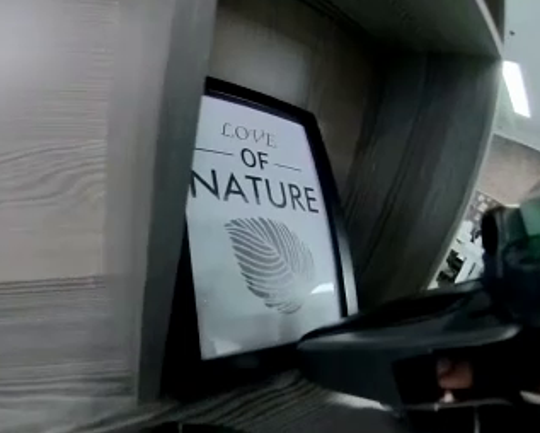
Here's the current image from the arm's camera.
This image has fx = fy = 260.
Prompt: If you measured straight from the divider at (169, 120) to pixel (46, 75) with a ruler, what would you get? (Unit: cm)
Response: 14.7

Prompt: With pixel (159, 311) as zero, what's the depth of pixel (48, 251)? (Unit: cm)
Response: 7.0

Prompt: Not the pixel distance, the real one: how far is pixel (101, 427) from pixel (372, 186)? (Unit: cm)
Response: 32.6

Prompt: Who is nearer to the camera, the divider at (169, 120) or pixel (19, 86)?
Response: divider at (169, 120)

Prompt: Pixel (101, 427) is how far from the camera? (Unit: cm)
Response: 6.7

